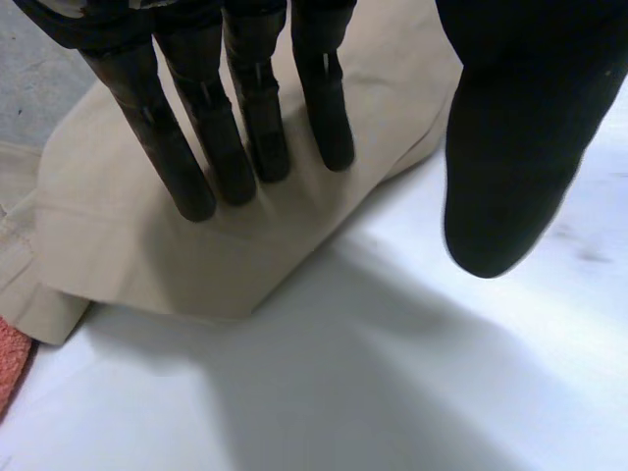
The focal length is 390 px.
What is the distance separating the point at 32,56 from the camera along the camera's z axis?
0.55 metres

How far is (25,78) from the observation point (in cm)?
55.3

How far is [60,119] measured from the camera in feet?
1.94

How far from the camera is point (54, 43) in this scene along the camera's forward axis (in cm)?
55.9

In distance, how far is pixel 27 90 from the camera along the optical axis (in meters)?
0.56

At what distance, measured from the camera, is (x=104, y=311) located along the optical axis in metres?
0.21

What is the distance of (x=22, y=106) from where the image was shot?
1.843ft

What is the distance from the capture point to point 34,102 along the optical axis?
0.57m
